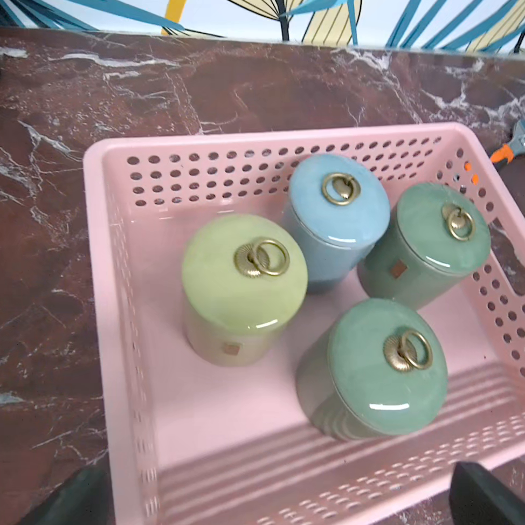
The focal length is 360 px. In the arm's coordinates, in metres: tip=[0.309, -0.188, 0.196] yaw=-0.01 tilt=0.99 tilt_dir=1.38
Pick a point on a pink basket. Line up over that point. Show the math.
Pink basket: at (238, 489)
Where the gripper would land: (210, 481)
Gap right in the picture: about 0.019 m
Gap up in the picture: about -0.005 m
Picture right, in the arm's axes = (cos(yaw), sin(yaw)) = (cos(-0.01), sin(-0.01)) = (1.000, -0.010)
Picture up, in the arm's axes = (-sin(yaw), cos(yaw)) = (0.010, 1.000)
Move = gap right * picture right + gap up * picture up = 0.019 * (1.000, -0.010) + (-0.005) * (0.010, 1.000) = (0.019, -0.005) m
Target = tip + move = (0.309, -0.188) + (0.019, -0.005) = (0.328, -0.193) m
Distance to move = sqrt(0.019^2 + (-0.005)^2) = 0.01965 m
Already lined up (within 0.02 m)? 0.01965 < 0.02, so yes
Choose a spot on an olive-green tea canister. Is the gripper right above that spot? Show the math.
Olive-green tea canister: at (245, 274)
Where the gripper would land: (210, 481)
Gap right in the picture: about 0.002 m
Gap up in the picture: about 0.101 m
Picture right, in the arm's axes = (cos(yaw), sin(yaw)) = (cos(-0.01), sin(-0.01)) = (1.000, -0.010)
Picture up, in the arm's axes = (-sin(yaw), cos(yaw)) = (0.010, 1.000)
Move = gap right * picture right + gap up * picture up = 0.002 * (1.000, -0.010) + 0.101 * (0.010, 1.000) = (0.003, 0.101) m
Target = tip + move = (0.309, -0.188) + (0.003, 0.101) = (0.312, -0.087) m
Distance to move = sqrt(0.003^2 + 0.101^2) = 0.101 m
Lined up (within 0.02 m)? 0.101 >= 0.02, so no
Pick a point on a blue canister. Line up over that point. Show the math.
Blue canister: at (339, 209)
Where the gripper would land: (210, 481)
Gap right in the picture: about 0.066 m
Gap up in the picture: about 0.158 m
Picture right, in the arm's axes = (cos(yaw), sin(yaw)) = (cos(-0.01), sin(-0.01)) = (1.000, -0.010)
Picture up, in the arm's axes = (-sin(yaw), cos(yaw)) = (0.010, 1.000)
Move = gap right * picture right + gap up * picture up = 0.066 * (1.000, -0.010) + 0.158 * (0.010, 1.000) = (0.068, 0.157) m
Target = tip + move = (0.309, -0.188) + (0.068, 0.157) = (0.377, -0.031) m
Distance to move = sqrt(0.068^2 + 0.157^2) = 0.171 m
Already lined up (within 0.02 m)? 0.171 >= 0.02, so no
